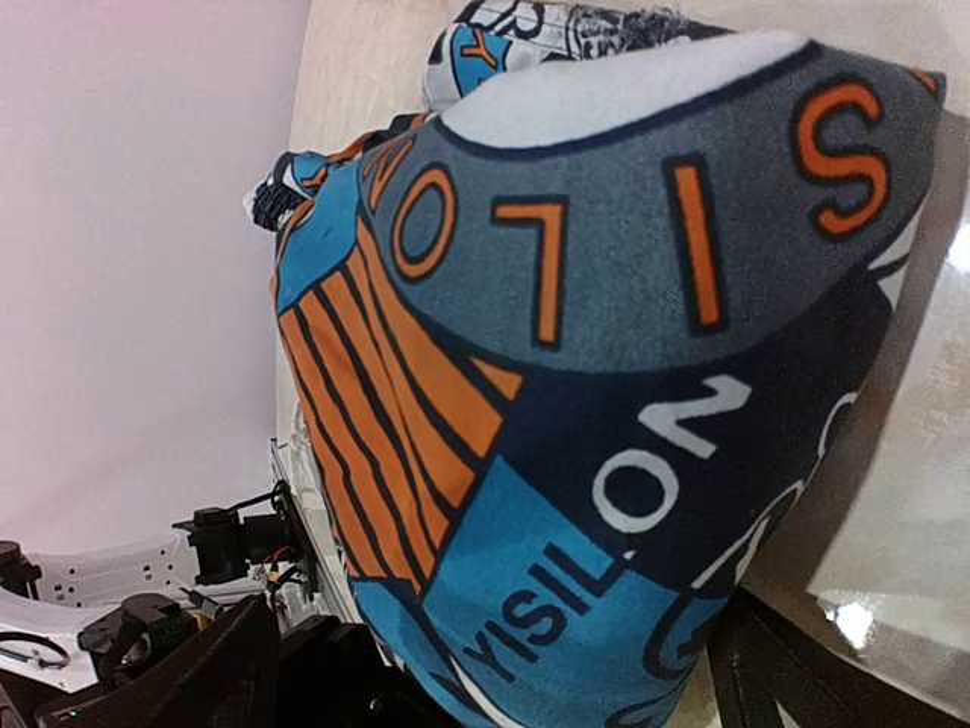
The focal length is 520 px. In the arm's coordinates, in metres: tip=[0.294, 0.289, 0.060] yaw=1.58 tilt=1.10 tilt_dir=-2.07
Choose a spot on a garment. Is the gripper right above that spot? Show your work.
Garment: at (607, 379)
Spot straight below the gripper: (493, 628)
Error right in the picture: about 0.031 m
Error up in the picture: about 0.050 m
Picture right, in the arm's axes = (cos(yaw), sin(yaw)) = (cos(1.58), sin(1.58)) = (-0.009, 1.000)
Picture up, in the arm's axes = (-sin(yaw), cos(yaw)) = (-1.000, -0.009)
Move = error right * picture right + error up * picture up = 0.031 * (-0.009, 1.000) + 0.050 * (-1.000, -0.009) = (-0.050, 0.031) m
New position = tip + move = (0.294, 0.289) + (-0.050, 0.031) = (0.244, 0.320) m
Distance to move = sqrt((-0.050)^2 + 0.031^2) = 0.059 m
Lined up (within 0.02 m)? 0.059 >= 0.02, so no
